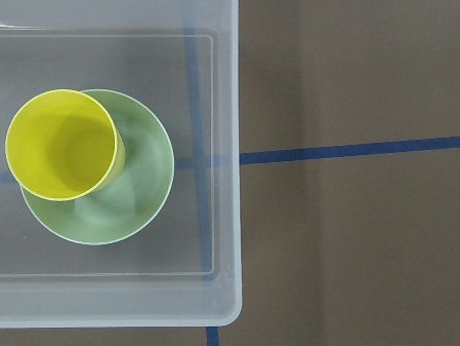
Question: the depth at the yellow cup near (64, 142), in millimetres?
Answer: 401 mm, roughly.

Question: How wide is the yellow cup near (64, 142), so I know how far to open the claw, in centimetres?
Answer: Just about 8.8 cm.

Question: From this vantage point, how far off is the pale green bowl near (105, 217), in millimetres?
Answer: About 407 mm.

